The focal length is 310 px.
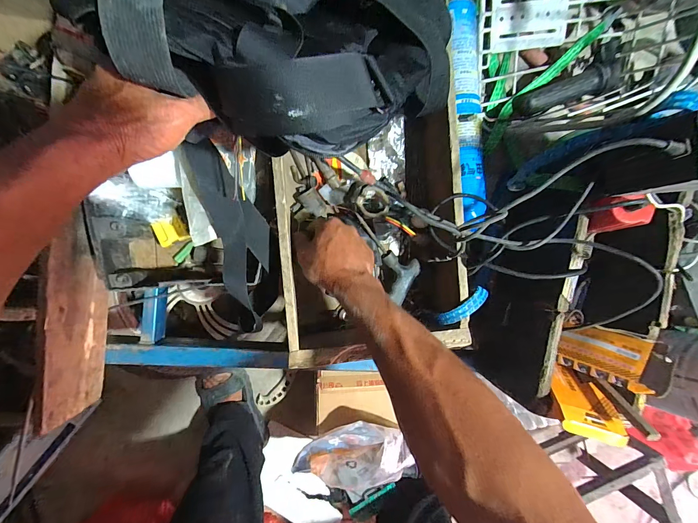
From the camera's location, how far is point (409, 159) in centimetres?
47.9

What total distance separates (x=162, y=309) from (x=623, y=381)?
2.054ft

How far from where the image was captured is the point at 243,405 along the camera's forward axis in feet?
2.589

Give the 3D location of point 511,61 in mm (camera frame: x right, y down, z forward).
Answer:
(255, -314, 490)

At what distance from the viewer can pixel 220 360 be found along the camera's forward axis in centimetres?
46.9

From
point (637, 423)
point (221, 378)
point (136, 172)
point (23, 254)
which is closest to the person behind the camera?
point (23, 254)

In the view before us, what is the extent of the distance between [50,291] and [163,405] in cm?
64.3

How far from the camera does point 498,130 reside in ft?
1.513

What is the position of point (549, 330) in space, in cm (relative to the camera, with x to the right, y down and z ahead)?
(25.1, 8.7, 39.0)

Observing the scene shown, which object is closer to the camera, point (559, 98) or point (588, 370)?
point (588, 370)

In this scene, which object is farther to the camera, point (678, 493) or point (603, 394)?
point (678, 493)

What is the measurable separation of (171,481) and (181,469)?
0.130 ft

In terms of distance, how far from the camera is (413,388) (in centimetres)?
25.9

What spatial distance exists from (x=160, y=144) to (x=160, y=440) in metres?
0.907

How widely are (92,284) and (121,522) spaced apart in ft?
2.501

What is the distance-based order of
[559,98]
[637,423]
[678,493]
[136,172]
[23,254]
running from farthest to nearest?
1. [678,493]
2. [136,172]
3. [559,98]
4. [637,423]
5. [23,254]

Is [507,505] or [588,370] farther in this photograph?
[588,370]

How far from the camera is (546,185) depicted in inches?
11.75

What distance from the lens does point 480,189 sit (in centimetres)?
44.9

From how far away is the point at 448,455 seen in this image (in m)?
0.226

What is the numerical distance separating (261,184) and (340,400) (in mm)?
493

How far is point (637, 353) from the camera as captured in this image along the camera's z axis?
15.06 inches

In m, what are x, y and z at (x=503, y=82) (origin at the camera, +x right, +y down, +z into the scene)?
(0.249, -0.289, 0.502)
